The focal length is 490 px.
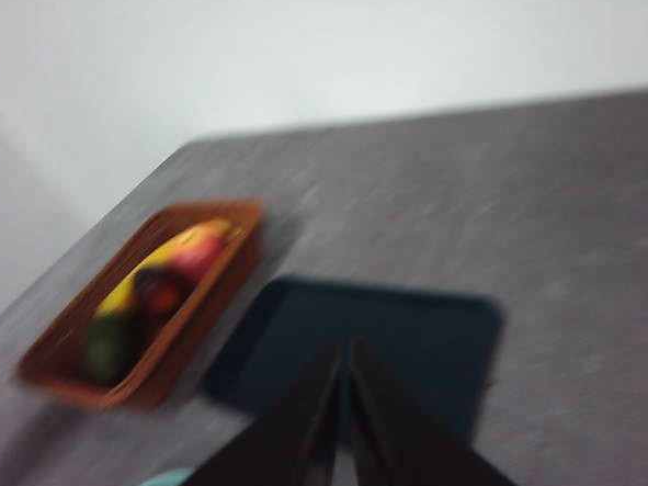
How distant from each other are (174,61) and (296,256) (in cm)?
52.9

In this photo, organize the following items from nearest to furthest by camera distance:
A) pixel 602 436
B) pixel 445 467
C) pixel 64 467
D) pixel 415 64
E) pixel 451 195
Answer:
pixel 445 467 < pixel 602 436 < pixel 64 467 < pixel 451 195 < pixel 415 64

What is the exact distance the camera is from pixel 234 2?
0.78 m

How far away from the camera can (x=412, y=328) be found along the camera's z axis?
0.45 m

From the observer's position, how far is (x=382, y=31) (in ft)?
2.30

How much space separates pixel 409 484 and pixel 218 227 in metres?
0.56

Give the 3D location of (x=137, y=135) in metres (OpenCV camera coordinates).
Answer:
(-0.419, -0.242, 1.131)

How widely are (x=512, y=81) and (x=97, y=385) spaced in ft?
2.08

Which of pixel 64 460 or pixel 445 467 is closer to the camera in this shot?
pixel 445 467

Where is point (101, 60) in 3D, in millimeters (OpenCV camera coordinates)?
(-441, -362, 1000)

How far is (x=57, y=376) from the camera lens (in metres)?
0.56

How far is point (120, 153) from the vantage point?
3.998 feet

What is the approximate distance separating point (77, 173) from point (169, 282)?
969 millimetres

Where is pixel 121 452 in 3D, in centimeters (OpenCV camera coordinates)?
(-19.1, 19.7, 47.7)

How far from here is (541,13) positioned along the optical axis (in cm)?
59.1

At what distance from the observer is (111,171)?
130.9 cm

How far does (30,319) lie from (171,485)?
49.7cm

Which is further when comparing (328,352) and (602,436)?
(602,436)

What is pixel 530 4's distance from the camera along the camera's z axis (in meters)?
0.59

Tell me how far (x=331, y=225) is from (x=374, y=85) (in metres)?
0.28

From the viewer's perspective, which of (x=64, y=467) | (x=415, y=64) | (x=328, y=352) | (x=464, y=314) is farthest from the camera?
(x=415, y=64)

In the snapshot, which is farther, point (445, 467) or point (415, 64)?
point (415, 64)

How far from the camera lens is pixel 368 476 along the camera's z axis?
97mm
